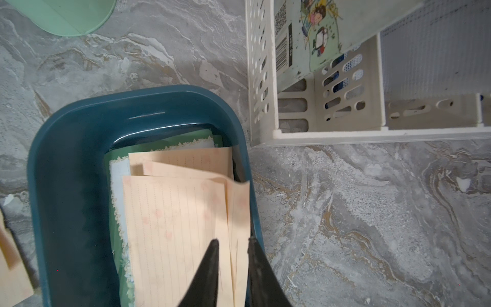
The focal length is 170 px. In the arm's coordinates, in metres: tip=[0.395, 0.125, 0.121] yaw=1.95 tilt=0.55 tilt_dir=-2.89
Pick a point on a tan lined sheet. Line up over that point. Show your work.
Tan lined sheet: at (174, 209)
Spot straight below the gripper: (232, 224)
Error right in the picture ~ -0.053 m
Error up in the picture ~ 0.004 m
Picture right, in the arm's axes = (cos(yaw), sin(yaw)) = (cos(1.95), sin(1.95)) = (-0.370, 0.929)
Picture up, in the arm's axes = (-sin(yaw), cos(yaw)) = (-0.929, -0.370)
Move = error right * picture right + error up * picture up = -0.053 * (-0.370, 0.929) + 0.004 * (-0.929, -0.370) = (0.016, -0.051) m
Target = tip + move = (0.395, 0.125) + (0.016, -0.051) = (0.411, 0.074) m
Distance to move = sqrt(0.016**2 + (-0.051)**2) = 0.053 m
Lined up before the move (within 0.02 m)? 0.053 >= 0.02, so no
